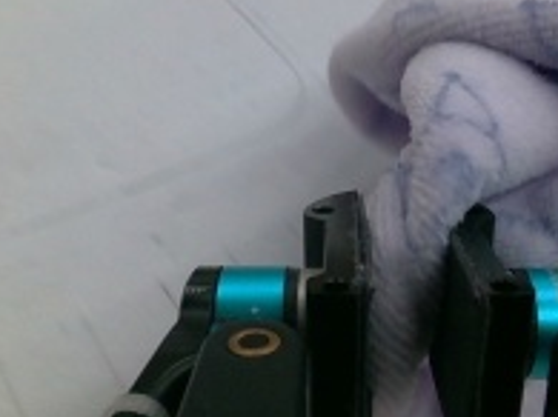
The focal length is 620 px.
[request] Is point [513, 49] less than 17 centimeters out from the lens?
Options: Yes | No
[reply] Yes
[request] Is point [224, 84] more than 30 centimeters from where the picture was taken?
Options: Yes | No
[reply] No
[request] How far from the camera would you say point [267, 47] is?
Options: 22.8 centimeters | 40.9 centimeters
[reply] 22.8 centimeters
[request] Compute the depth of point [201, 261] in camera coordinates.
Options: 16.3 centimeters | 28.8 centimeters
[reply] 16.3 centimeters
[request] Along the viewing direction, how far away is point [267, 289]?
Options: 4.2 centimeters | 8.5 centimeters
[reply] 8.5 centimeters
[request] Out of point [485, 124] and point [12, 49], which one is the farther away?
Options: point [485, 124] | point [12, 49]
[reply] point [12, 49]
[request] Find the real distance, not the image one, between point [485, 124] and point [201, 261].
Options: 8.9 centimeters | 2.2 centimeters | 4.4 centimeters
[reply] 8.9 centimeters
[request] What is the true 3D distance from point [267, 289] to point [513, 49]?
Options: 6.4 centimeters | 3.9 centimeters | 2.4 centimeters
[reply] 6.4 centimeters
